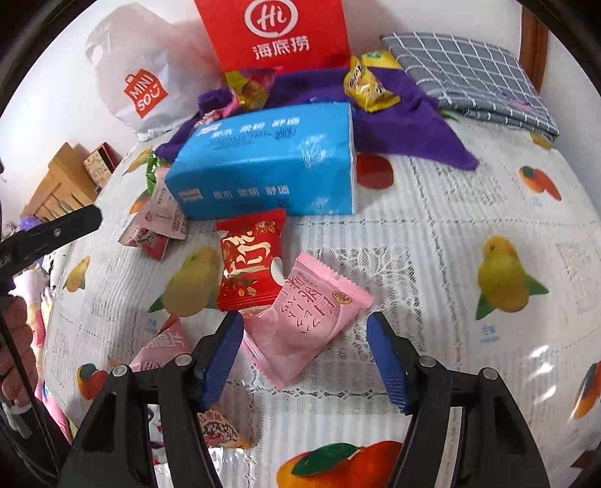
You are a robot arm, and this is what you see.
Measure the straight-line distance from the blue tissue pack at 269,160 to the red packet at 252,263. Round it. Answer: roughly 7 centimeters
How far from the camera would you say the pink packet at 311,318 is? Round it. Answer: roughly 12 centimeters
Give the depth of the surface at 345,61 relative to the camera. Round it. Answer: roughly 28 centimeters
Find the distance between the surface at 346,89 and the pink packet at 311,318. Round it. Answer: roughly 31 centimeters
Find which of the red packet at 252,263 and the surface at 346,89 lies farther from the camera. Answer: the surface at 346,89
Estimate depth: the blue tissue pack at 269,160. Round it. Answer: roughly 14 centimeters
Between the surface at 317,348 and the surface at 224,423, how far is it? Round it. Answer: roughly 7 centimeters
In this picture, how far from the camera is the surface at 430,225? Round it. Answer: roughly 16 centimeters
